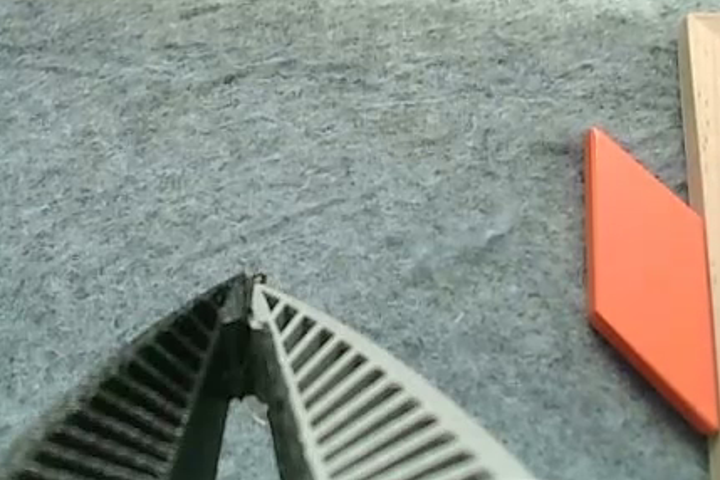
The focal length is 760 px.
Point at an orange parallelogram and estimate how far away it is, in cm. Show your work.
Pixel: (652, 279)
Endpoints: (585, 286), (708, 276)
Span in the image = √((708 - 585)² + (286 - 276)²) = 123 px
True span ≈ 2.7 cm
Depth = focal length · true span / span in the image = 760 · 2.7 / 123 = 16.7 cm
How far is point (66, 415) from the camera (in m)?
0.092
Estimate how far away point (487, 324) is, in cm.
18.2
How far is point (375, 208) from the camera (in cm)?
19.6
